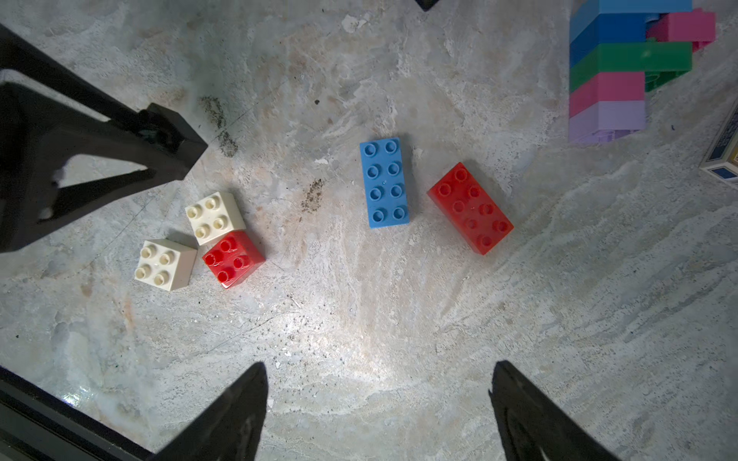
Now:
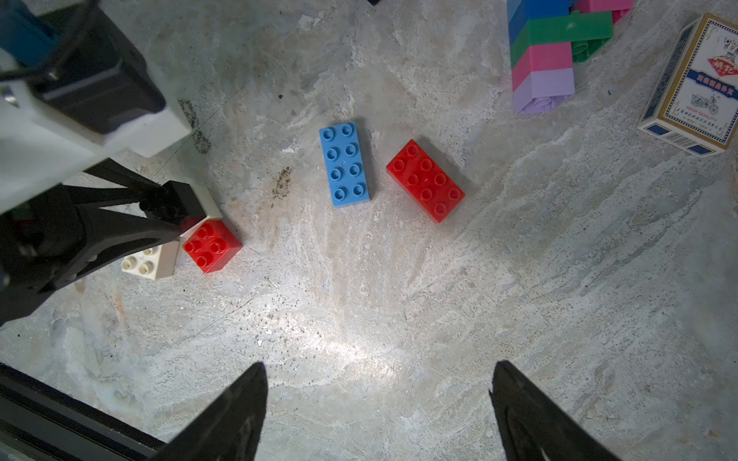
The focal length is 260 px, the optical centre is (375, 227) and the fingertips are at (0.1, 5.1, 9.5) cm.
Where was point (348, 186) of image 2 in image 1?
[387, 208]
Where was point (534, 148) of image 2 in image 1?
[587, 181]
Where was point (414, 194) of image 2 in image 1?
[458, 222]
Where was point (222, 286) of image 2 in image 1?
[241, 301]
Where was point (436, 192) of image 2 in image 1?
[483, 222]
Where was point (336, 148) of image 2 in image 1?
[378, 165]
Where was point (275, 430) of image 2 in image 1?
[288, 458]
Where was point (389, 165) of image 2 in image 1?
[434, 188]
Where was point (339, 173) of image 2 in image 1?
[379, 193]
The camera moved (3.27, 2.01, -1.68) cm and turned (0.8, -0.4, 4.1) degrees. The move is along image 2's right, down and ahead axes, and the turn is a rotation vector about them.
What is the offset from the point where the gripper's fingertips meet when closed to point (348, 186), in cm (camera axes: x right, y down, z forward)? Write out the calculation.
Match in image 1: (387, 208)
Lens distortion: small
Corrected for the turn = (387, 208) rotated by (-0.8, 0.4, -4.1) degrees = (388, 211)
Shift in x = 388 - 348 = 40 px
Pixels from centre = 388 - 375 = 13 px
Depth = (focal length × move right - pixels from centre × move ahead) / shift = (260 × 3.27 - 13 × (-1.68)) / 40 = (850.2 - (-21.84)) / 40 = 872.04 / 40 = 21.8 cm
Right of the camera ≈ -2.3 cm
Down from the camera ≈ -3.2 cm
Offset = (right, down, depth) - fingertips = (-2.3, -3.2, 21.8) - (0.1, 5.1, 9.5) = (-2.4, -8.3, 12.3) cm
Between the fingers? no
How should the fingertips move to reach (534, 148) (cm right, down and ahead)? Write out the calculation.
Match in image 1: (587, 181)
Lens distortion: small
Corrected for the turn = (587, 181) rotated by (-0.8, 0.4, -4.1) degrees = (586, 169)
Shift in x = 586 - 534 = 52 px
Pixels from centre = 586 - 375 = 211 px
Depth = (focal length × move right - pixels from centre × move ahead) / shift = (260 × 3.27 - 211 × (-1.68)) / 52 = (850.2 - (-354.48)) / 52 = 1204.68 / 52 = 23.2 cm
Right of the camera ≈ 14.2 cm
Down from the camera ≈ -6.5 cm
Offset = (right, down, depth) - fingertips = (14.2, -6.5, 23.2) - (0.1, 5.1, 9.5) = (14.1, -11.6, 13.7) cm
Between the fingers? no
